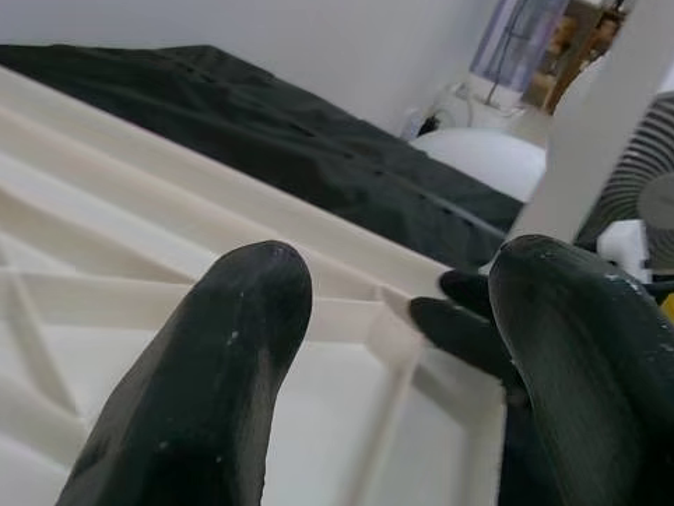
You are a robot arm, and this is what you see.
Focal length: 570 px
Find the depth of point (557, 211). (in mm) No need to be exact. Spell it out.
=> three hundred forty-seven millimetres
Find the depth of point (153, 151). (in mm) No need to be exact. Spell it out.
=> three hundred ninety-one millimetres
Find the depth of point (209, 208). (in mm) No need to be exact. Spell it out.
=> three hundred fifty-six millimetres
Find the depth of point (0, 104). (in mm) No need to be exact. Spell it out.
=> three hundred eighty-four millimetres
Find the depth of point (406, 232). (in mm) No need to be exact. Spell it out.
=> four hundred sixty-three millimetres
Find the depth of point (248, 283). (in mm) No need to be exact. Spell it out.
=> eighty millimetres
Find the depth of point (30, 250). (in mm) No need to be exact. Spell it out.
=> two hundred eighty-three millimetres
